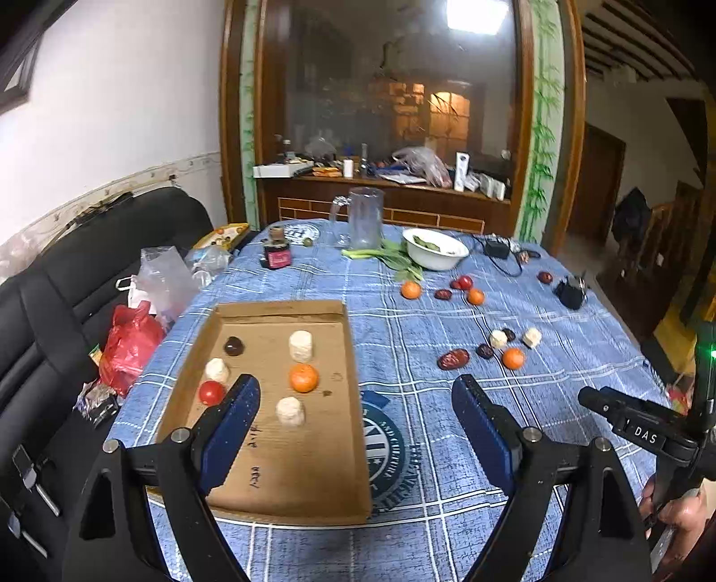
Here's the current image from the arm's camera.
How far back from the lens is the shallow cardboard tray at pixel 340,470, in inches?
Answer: approx. 9.0 in
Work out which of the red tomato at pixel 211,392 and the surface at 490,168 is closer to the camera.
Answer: the red tomato at pixel 211,392
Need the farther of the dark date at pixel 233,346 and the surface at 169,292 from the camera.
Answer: the surface at 169,292
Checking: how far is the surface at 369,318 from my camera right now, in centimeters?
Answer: approx. 43.6 cm
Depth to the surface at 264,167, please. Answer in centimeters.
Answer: approx. 114.9 cm
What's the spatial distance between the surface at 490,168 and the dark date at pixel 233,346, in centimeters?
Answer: approx. 125.6 cm
